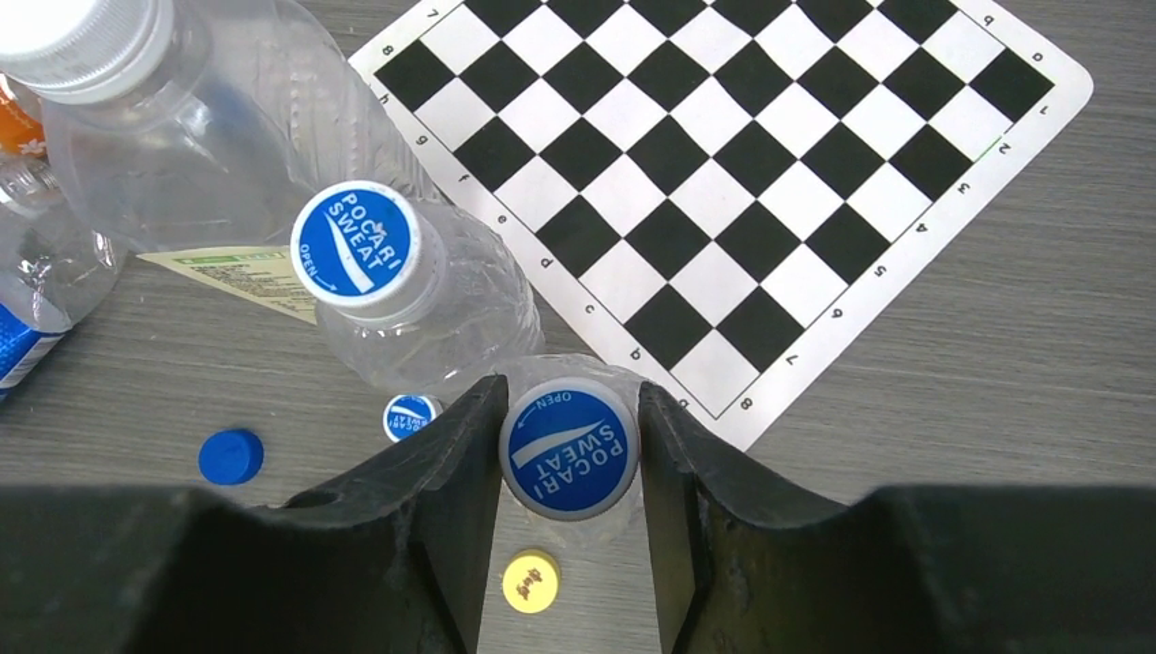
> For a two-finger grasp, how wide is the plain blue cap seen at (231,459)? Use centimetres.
Approximately 3.2 cm
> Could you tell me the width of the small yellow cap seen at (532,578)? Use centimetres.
Approximately 3.0 cm
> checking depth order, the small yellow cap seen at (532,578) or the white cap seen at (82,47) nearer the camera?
The white cap
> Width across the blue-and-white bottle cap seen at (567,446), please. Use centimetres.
Approximately 2.9 cm
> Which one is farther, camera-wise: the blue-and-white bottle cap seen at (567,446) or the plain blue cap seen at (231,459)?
The plain blue cap
